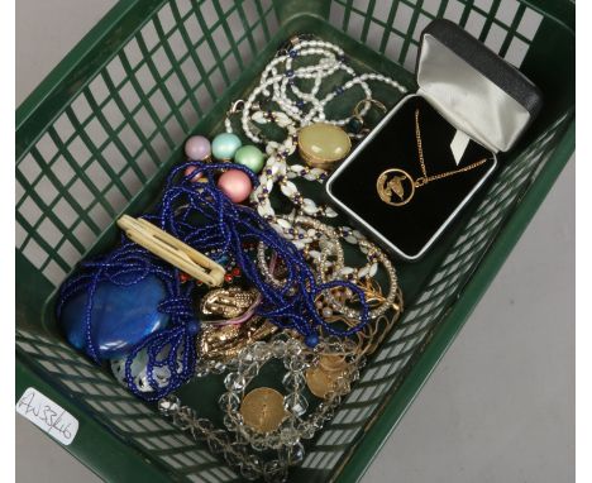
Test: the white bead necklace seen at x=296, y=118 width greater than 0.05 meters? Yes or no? Yes.
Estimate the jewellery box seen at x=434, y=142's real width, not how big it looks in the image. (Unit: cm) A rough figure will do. About 7 centimeters across.
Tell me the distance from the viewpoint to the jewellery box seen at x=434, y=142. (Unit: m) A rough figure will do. Somewhere near 0.57 meters.
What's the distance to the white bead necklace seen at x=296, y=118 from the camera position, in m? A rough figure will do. Close to 0.58 meters.
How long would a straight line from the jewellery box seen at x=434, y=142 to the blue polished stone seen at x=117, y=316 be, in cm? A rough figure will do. About 21 centimeters, straight-line.
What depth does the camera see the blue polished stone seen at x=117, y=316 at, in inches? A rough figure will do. Looks like 20 inches.
